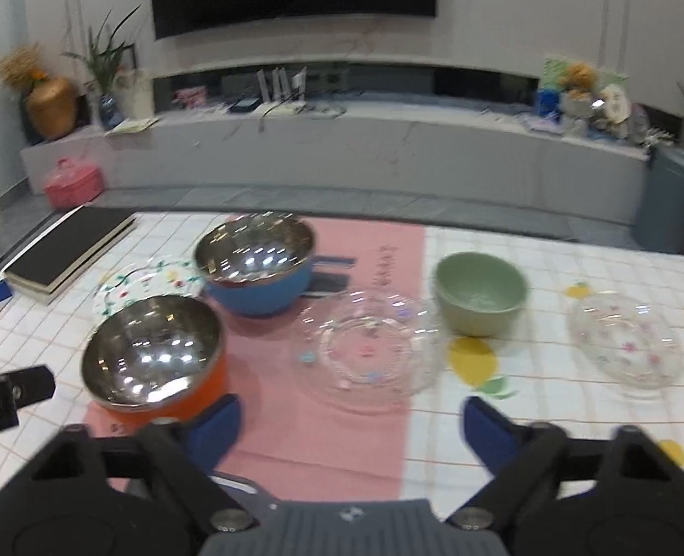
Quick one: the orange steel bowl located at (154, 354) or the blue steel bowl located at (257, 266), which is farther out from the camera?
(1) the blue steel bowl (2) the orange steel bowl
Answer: (1) the blue steel bowl
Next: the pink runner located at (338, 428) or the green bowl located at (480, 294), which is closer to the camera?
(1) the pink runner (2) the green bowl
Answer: (1) the pink runner
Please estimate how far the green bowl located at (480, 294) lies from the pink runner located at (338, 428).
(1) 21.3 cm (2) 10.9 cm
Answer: (1) 21.3 cm
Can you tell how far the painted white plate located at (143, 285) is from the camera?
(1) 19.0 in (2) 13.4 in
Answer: (1) 19.0 in
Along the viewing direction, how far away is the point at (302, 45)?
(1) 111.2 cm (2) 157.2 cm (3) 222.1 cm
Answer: (2) 157.2 cm
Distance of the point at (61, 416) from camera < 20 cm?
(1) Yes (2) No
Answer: (2) No
